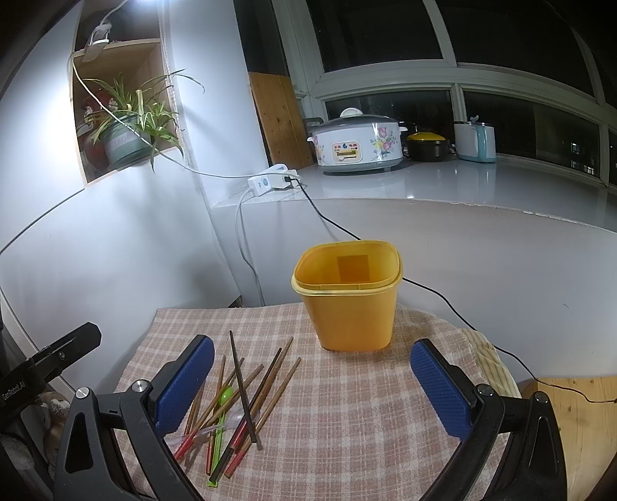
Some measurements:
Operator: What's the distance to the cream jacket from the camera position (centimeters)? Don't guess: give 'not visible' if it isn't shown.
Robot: not visible
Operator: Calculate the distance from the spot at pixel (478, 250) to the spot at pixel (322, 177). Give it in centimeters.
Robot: It's about 47.4 centimetres.
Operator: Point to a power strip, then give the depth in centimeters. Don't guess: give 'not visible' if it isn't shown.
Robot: (269, 179), 59.1 centimetres
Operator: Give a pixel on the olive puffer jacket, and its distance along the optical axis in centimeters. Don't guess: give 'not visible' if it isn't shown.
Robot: not visible
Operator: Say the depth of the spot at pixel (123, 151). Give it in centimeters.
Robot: It's 36.9 centimetres away.
